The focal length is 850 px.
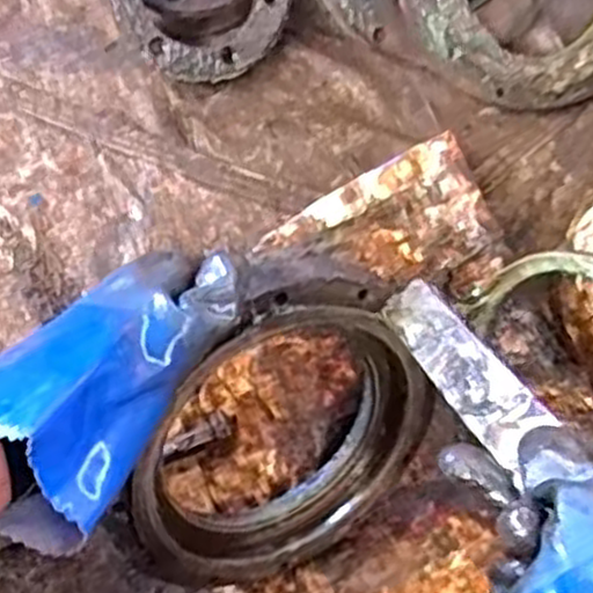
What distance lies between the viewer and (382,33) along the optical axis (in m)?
0.749

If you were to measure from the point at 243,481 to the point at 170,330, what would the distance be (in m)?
0.264

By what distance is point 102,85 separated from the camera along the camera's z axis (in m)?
0.767

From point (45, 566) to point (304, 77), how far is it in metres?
0.478

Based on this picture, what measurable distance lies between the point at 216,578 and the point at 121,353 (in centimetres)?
26.3

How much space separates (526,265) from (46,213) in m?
0.403

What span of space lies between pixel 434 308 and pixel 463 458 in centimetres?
12.3

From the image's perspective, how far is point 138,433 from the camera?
410 millimetres

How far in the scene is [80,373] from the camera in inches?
15.22

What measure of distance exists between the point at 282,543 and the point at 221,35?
0.467 metres

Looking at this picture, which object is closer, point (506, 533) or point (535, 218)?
point (506, 533)

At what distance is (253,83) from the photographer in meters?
0.783

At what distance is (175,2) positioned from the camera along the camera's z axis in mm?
758

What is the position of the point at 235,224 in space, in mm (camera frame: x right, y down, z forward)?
(-54, -64, 746)

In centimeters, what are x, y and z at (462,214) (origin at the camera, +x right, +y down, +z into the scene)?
(13.0, -6.5, 68.7)

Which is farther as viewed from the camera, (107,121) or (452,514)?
(107,121)

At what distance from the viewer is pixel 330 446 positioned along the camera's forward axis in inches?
26.32

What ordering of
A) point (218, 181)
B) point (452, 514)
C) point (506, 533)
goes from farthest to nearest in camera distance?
point (218, 181), point (452, 514), point (506, 533)

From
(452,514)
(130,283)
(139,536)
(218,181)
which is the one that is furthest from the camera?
(218,181)

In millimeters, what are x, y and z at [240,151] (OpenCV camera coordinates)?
(-51, -131, 762)

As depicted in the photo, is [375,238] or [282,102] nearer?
[375,238]

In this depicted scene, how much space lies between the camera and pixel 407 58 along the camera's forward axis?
77.3cm

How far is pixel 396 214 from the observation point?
2.268 ft
